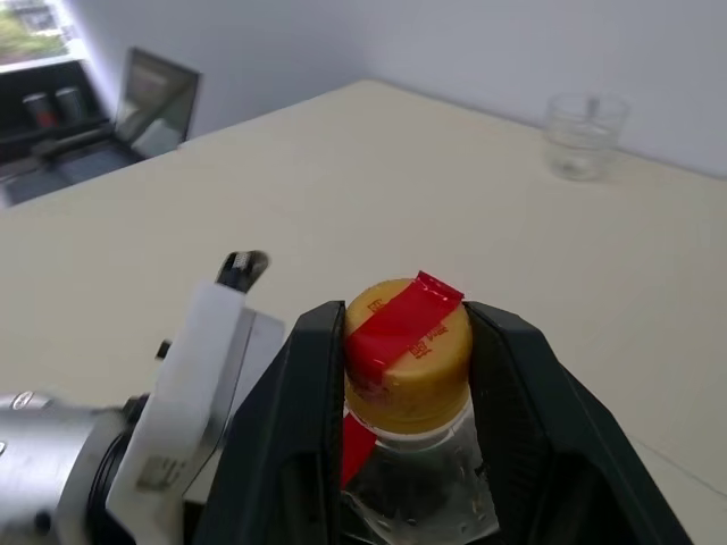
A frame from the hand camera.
Looking at this photo, what's the depth of the yellow cap at (443, 366)? Reply in plain English.

That's 8.3 cm.

please estimate depth for the point at (596, 111)
Reply in plain English.

Its depth is about 50.9 cm.

Need depth of the point at (563, 189) from the camera. Reply in plain English.

Roughly 50.2 cm.

What is the depth value of the point at (537, 160)? Reply in plain English.

It's about 55.7 cm away.

Estimate the distance between the camera and the point at (425, 522). Reply in plain English.

Its depth is about 10.8 cm.

Tell me the distance between the camera and the point at (523, 376). Reply in plain English.

Close to 6.8 cm.

depth of the point at (158, 512)
Reply in plain English.

10.6 cm from the camera.

